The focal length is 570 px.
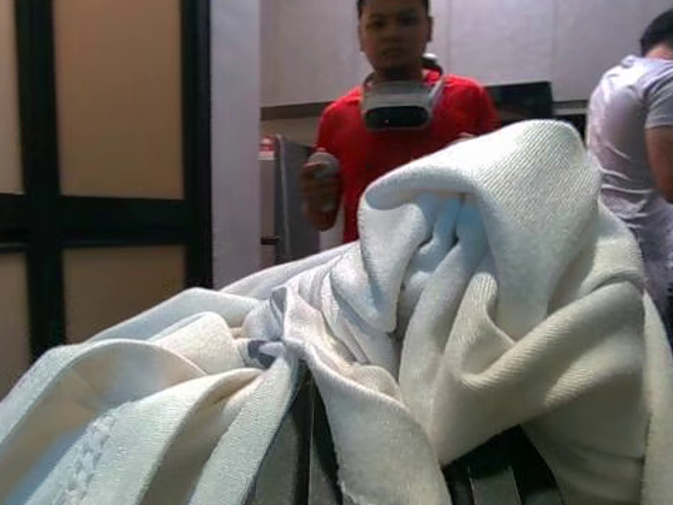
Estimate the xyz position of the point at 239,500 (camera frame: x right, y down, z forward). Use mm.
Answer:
(-13, 34, 77)

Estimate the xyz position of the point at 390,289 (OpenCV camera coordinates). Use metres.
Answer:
(0.008, 0.005, 0.081)

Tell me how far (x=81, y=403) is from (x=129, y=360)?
11 mm

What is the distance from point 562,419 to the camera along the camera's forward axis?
74 millimetres

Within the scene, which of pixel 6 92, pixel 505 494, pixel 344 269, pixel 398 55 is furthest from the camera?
pixel 398 55

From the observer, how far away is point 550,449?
3.03 inches

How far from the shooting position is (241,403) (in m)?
0.095

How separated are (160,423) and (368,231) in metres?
0.044

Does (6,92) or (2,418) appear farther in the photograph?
(6,92)

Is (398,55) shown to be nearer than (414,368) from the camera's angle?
No

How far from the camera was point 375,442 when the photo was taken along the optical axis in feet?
0.214

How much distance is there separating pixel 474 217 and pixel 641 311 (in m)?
0.025

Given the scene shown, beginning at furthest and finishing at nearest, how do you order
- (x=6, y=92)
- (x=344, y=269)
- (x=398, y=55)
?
(x=398, y=55) → (x=6, y=92) → (x=344, y=269)

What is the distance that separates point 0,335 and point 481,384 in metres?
0.964

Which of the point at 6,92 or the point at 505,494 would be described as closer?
the point at 505,494

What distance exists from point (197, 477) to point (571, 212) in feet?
0.224

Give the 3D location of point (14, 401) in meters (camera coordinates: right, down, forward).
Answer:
(-0.057, 0.026, 0.098)

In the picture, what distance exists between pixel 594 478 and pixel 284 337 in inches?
1.87

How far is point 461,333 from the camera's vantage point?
0.072 metres

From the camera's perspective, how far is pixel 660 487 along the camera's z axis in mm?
77

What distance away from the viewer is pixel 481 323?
2.80 inches

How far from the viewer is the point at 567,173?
80mm

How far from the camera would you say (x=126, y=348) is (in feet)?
0.332
